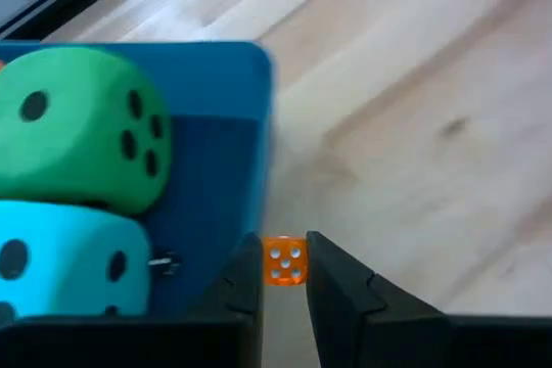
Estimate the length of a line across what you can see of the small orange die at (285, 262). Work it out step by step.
Physical size: about 1.4 cm
Opposite edges: (285, 236), (285, 285)
Apparent size = 285 - 236 = 49 px
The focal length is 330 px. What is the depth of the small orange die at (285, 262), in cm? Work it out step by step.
Depth = focal length * physical size / apparent size = 330 * 1.4 / 49 = 9.4 cm
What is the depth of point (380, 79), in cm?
22.3
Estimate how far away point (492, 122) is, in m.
0.20
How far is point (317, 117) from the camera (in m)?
0.22
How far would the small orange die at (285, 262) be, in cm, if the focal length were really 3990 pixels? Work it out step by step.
Depth = focal length * physical size / apparent size = 3990 * 1.4 / 49 = 114.0 cm
